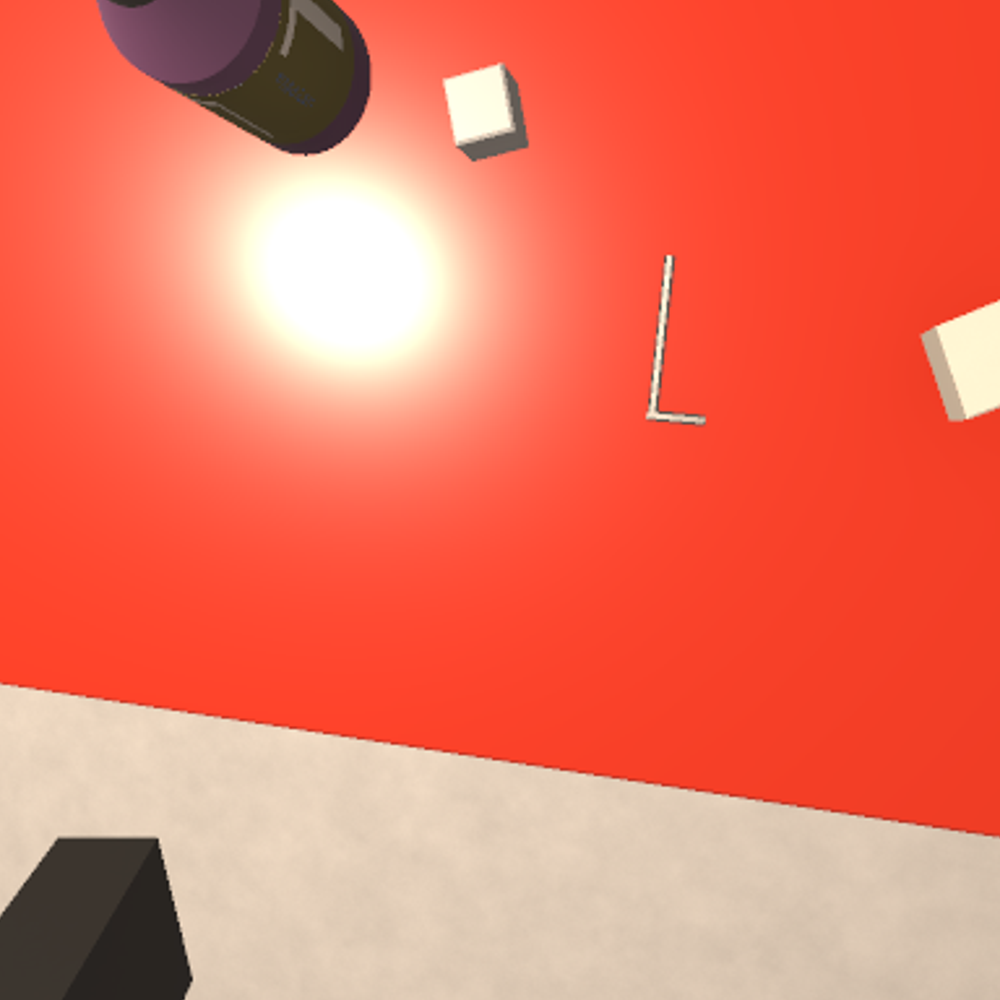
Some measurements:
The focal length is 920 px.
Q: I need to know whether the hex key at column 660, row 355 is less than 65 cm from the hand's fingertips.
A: Yes.
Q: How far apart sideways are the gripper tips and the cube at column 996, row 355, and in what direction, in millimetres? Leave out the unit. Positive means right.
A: +126
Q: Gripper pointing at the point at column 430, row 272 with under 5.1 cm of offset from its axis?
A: No.
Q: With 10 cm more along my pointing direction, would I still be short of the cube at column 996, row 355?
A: Yes.
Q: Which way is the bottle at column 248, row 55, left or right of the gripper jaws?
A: left
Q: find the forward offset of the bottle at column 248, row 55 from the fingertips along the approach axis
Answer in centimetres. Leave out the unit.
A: 24.2
